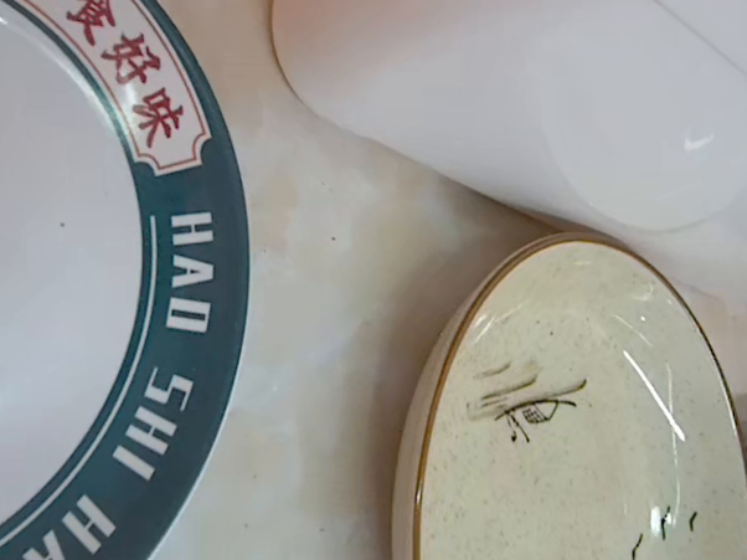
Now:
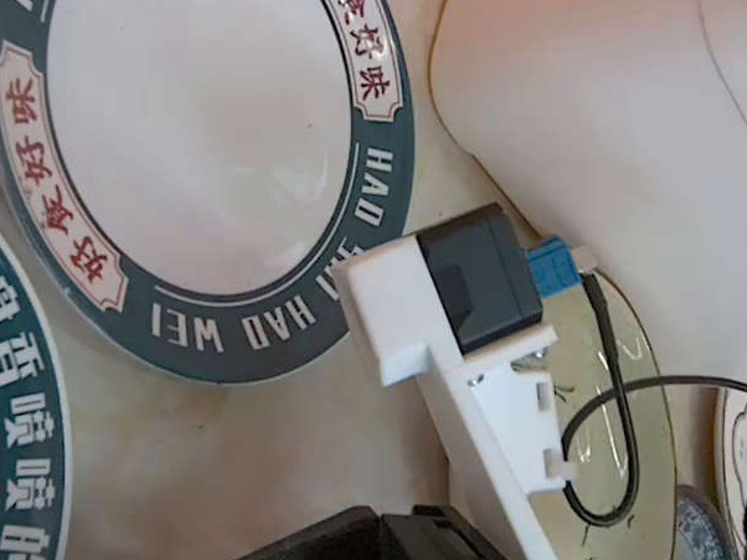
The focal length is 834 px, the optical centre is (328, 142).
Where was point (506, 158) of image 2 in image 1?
[409, 136]
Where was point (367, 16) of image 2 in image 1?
[121, 23]
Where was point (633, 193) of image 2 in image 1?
[594, 152]
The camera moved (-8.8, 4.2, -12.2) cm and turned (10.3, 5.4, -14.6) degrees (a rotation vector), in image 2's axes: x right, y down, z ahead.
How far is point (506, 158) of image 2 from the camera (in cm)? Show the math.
Match in image 1: (409, 136)
Lens distortion: small
Without the rotation = (409, 136) rotated by (-10.3, -5.4, 14.6) degrees = (311, 297)
Shift in x = 311 - 506 = -195 px
Pixels from centre = 311 - 328 = -17 px
Depth = (focal length * move right - pixels from centre * move ahead) / shift = (834 * (-8.8) - (-17) * (-12.2)) / (-195) = (-7339.2 - 207.4) / (-195) = -7546.6 / (-195) = 38.7 cm
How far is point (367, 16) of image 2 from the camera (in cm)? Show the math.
Match in image 1: (121, 23)
Lens distortion: small, but non-square pixels can throw off triangulation
Depth by eye: about 34.3 cm
